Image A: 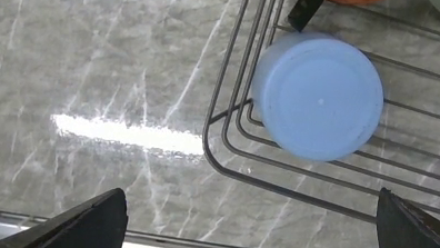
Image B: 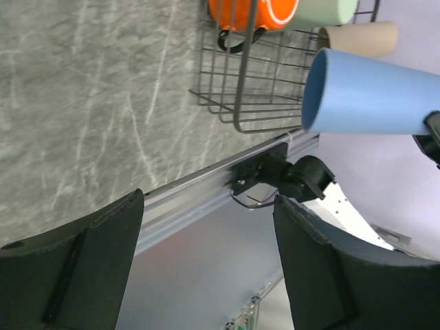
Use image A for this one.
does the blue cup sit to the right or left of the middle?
right
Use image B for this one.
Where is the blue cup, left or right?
right
